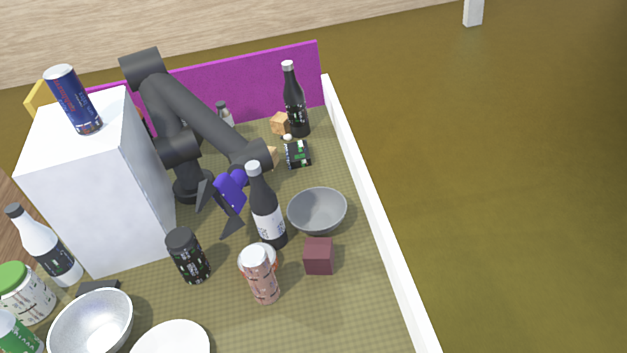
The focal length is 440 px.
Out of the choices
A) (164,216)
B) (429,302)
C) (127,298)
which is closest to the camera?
(127,298)

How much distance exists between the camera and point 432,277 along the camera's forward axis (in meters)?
1.71

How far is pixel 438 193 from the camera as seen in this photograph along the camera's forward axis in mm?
2045

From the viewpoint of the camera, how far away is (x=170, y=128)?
1060mm

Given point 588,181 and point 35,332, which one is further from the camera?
point 588,181

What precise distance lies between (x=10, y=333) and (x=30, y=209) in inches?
31.42

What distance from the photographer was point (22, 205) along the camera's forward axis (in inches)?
57.19

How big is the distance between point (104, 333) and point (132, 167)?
343mm

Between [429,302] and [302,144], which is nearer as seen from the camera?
[302,144]

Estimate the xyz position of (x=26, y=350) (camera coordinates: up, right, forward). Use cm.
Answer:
(-33.8, -55.8, 85.6)

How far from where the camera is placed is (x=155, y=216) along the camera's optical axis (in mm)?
951

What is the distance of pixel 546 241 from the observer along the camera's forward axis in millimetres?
1763

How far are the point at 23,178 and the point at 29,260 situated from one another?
77.4cm

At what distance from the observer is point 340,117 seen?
3.872 ft

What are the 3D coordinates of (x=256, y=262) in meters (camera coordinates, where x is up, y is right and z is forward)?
(-0.158, -0.105, 0.810)

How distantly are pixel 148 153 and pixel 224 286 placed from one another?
37.0 cm

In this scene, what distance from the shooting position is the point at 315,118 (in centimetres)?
137.4
